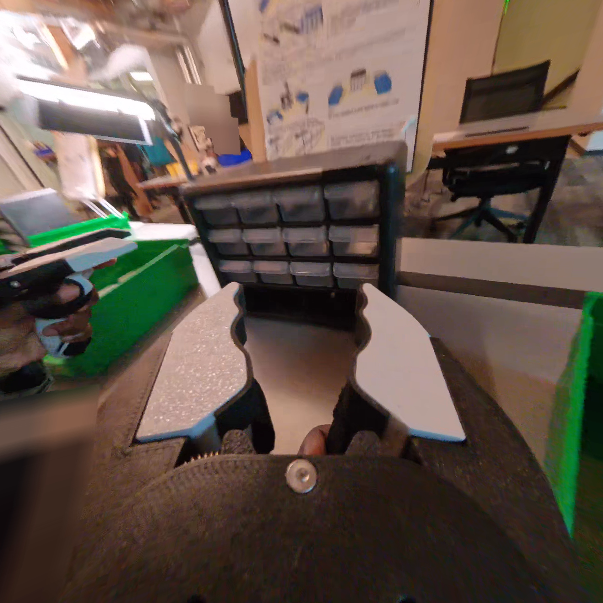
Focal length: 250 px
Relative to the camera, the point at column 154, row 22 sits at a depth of 164.8 inches.
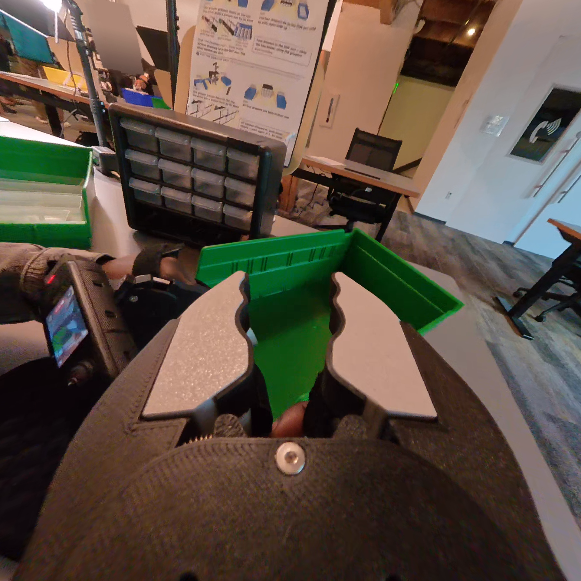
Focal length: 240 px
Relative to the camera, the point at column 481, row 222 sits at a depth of 159.6 inches.
